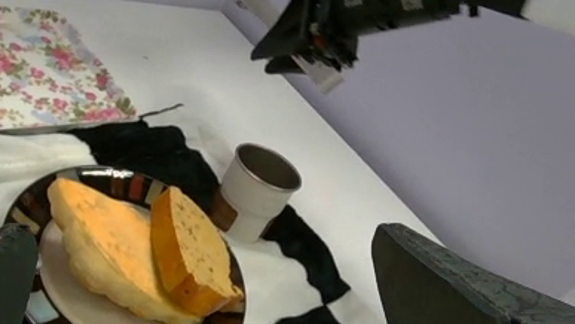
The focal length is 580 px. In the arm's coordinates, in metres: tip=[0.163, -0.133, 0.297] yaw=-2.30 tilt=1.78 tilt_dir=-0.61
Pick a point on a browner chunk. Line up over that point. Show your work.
Browner chunk: pixel (187, 250)
Spot straight below the gripper: below the picture
Error right in the picture: about 0.090 m
Error up in the picture: about 0.232 m
Picture right, in the arm's axes = (cos(yaw), sin(yaw)) = (cos(-2.30), sin(-2.30)) = (-0.666, -0.746)
Picture up, in the arm's axes = (-sin(yaw), cos(yaw)) = (0.746, -0.666)
Move = error right * picture right + error up * picture up = 0.090 * (-0.666, -0.746) + 0.232 * (0.746, -0.666) = (0.113, -0.222) m
Target = tip + move = (0.163, -0.133) + (0.113, -0.222) = (0.276, -0.355) m
Length of the move = sqrt(0.113^2 + (-0.222)^2) = 0.249 m
Lined up before moving (within 0.02 m)? 0.249 >= 0.02, so no
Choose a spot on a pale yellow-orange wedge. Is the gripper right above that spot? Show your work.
Pale yellow-orange wedge: pixel (109, 241)
Spot straight below the gripper: below the picture
Error right in the picture: about 0.026 m
Error up in the picture: about 0.218 m
Picture right, in the arm's axes = (cos(yaw), sin(yaw)) = (cos(-2.30), sin(-2.30)) = (-0.666, -0.746)
Picture up, in the arm's axes = (-sin(yaw), cos(yaw)) = (0.746, -0.666)
Move = error right * picture right + error up * picture up = 0.026 * (-0.666, -0.746) + 0.218 * (0.746, -0.666) = (0.145, -0.165) m
Target = tip + move = (0.163, -0.133) + (0.145, -0.165) = (0.308, -0.298) m
Length of the move = sqrt(0.145^2 + (-0.165)^2) = 0.220 m
Lined up (within 0.02 m)? 0.220 >= 0.02, so no
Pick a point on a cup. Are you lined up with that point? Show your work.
Cup: pixel (259, 186)
Spot straight below the gripper: below the picture
Error right in the picture: about 0.157 m
Error up in the picture: about 0.341 m
Picture right, in the arm's axes = (cos(yaw), sin(yaw)) = (cos(-2.30), sin(-2.30)) = (-0.666, -0.746)
Picture up, in the arm's axes = (-sin(yaw), cos(yaw)) = (0.746, -0.666)
Move = error right * picture right + error up * picture up = 0.157 * (-0.666, -0.746) + 0.341 * (0.746, -0.666) = (0.150, -0.344) m
Target = tip + move = (0.163, -0.133) + (0.150, -0.344) = (0.313, -0.477) m
Length of the move = sqrt(0.150^2 + (-0.344)^2) = 0.375 m
Lined up (within 0.02 m)? 0.375 >= 0.02, so no
